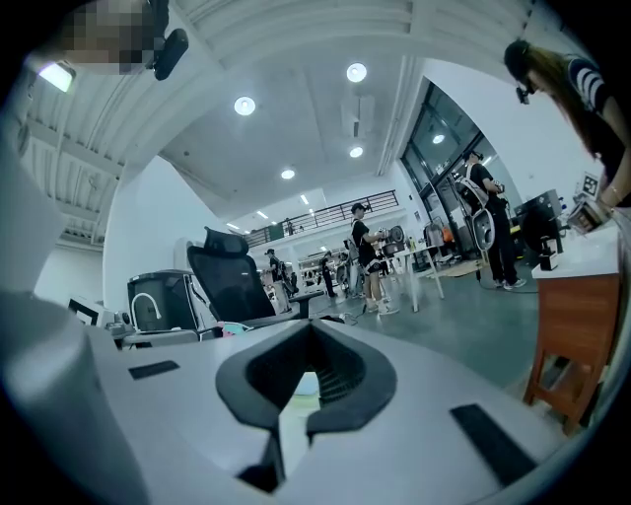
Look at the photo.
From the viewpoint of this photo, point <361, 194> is 598 centimeters away.
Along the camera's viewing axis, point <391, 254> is 194 centimeters out.
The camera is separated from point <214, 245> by 75 centimeters.
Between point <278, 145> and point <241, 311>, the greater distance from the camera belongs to point <278, 145>.
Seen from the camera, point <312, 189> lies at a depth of 683 centimeters.
